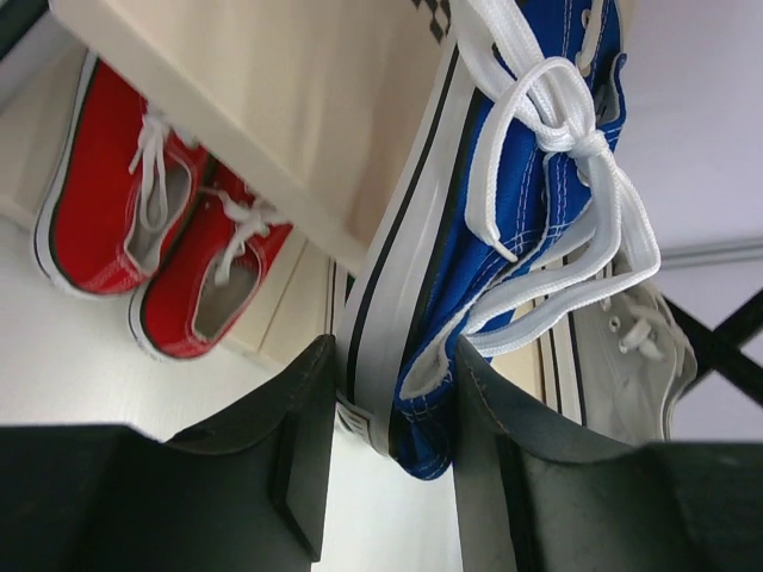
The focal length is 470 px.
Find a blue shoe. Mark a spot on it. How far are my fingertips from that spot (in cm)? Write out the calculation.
Where the fingertips would meet: at (390, 346), depth ≈ 14.9 cm
Blue shoe: at (513, 181), depth ≈ 12.7 cm
Forward = object depth − fingertip depth = 12.7 − 14.9 = -2.2 cm
Right of the fingertips ≈ 3.3 cm
Down from the fingertips ≈ -4.8 cm
Straight-line distance = √(forward² + right² + down²) = √((-2.2)² + 3.3² + (-4.8)²) = 6.2 cm
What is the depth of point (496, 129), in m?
0.111
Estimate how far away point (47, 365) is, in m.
0.302
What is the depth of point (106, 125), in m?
0.280
